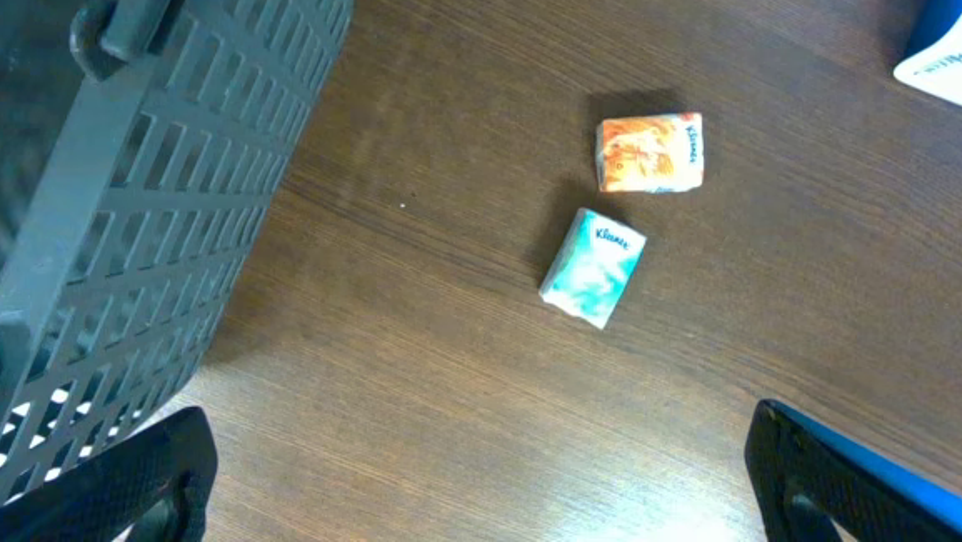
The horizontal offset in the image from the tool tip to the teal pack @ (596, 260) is 8 cm to the right.
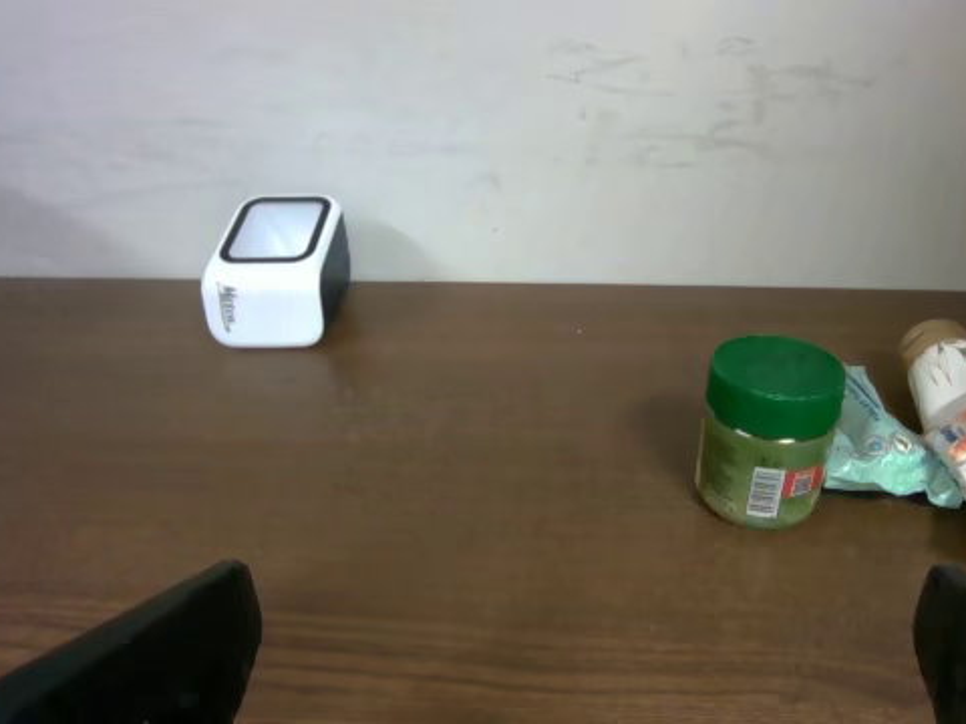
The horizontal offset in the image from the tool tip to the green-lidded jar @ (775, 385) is 9 cm to the right.
